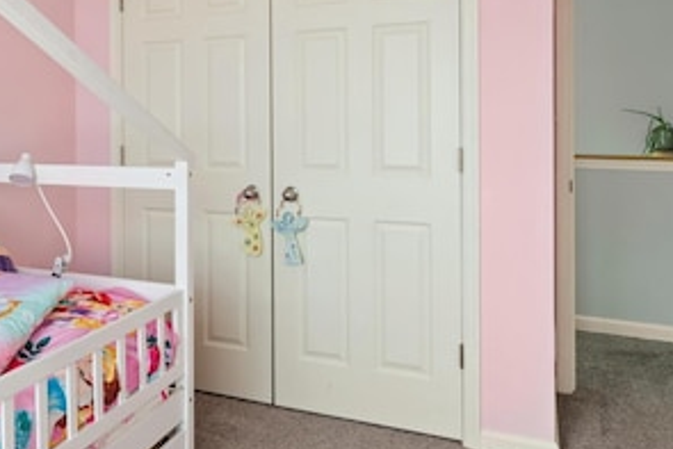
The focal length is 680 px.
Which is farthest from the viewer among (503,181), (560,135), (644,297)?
(644,297)

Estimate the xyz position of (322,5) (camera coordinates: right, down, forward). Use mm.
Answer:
(-56, -887, 2707)

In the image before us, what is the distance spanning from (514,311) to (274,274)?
3.05ft

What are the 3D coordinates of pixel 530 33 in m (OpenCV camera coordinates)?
(0.66, -0.68, 2.48)

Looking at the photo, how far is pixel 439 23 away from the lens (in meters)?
2.60

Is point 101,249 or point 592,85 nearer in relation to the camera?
point 101,249

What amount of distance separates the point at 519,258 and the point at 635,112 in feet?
8.63

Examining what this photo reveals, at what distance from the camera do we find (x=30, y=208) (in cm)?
272

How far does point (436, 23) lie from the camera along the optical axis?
260 cm

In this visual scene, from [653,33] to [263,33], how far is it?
9.83 ft

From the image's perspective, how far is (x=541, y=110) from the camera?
2506 mm

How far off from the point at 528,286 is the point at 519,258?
0.32ft

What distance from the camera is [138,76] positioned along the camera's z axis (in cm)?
297

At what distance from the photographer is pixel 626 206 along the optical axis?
4180 mm

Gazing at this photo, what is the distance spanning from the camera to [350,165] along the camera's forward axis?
2.78m

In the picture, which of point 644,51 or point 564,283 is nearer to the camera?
point 564,283

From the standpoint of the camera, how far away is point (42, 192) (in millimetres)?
2686

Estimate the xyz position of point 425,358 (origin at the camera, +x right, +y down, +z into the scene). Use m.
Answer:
(0.31, 0.49, 2.81)

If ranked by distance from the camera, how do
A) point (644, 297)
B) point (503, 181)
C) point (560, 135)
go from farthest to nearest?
1. point (644, 297)
2. point (560, 135)
3. point (503, 181)

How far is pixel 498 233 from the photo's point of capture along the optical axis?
264 cm

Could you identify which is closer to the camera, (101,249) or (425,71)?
(425,71)

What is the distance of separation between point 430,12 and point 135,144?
141 cm

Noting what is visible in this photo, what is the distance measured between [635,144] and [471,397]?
9.07ft
